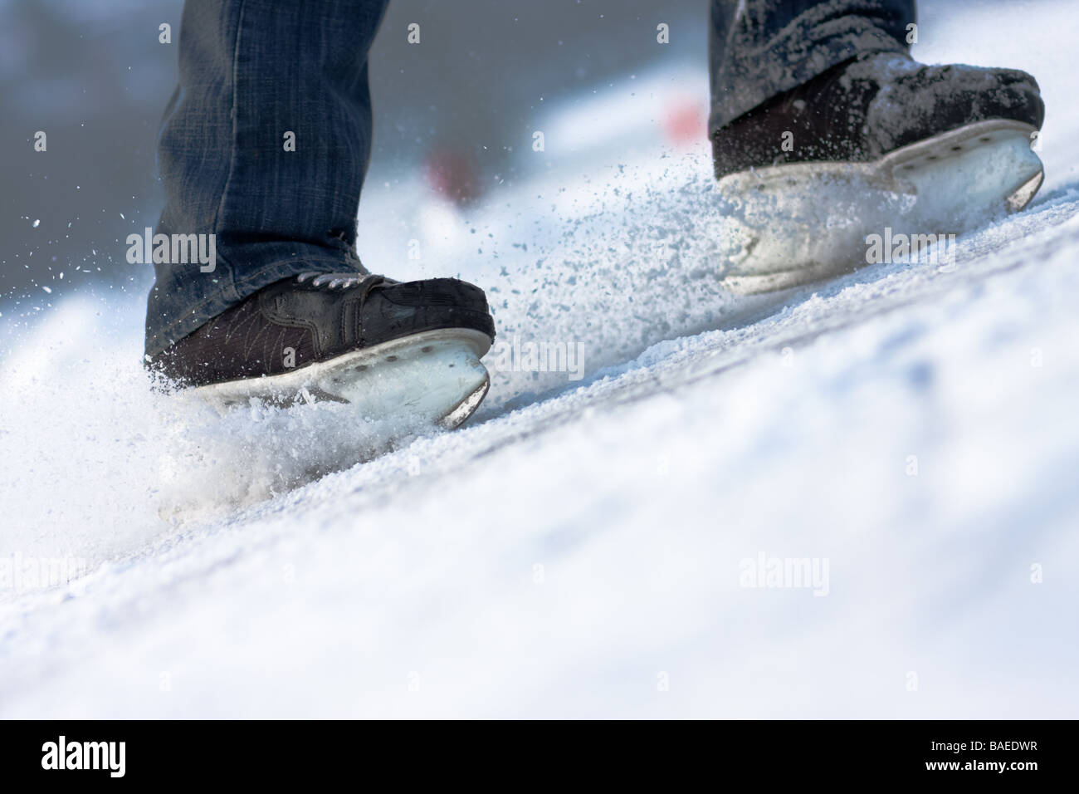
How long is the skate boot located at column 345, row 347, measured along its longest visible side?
Looks like 25.8 cm.
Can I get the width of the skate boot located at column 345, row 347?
Probably around 9.7 cm.
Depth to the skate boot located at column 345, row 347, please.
The camera is 82.0 cm from the skate boot located at column 345, row 347.
